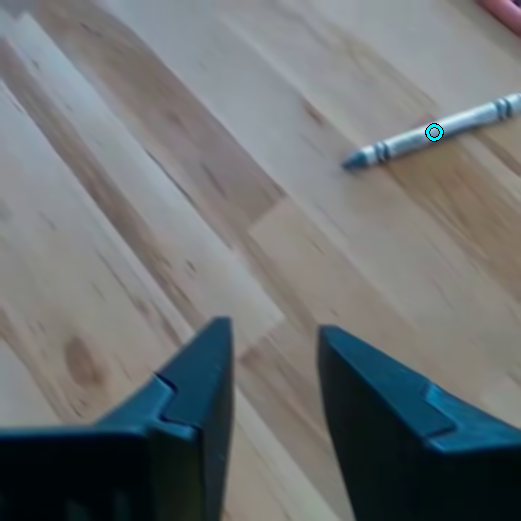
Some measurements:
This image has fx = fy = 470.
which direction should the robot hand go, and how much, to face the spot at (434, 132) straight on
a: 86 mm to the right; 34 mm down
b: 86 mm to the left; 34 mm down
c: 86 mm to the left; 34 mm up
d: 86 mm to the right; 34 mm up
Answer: d
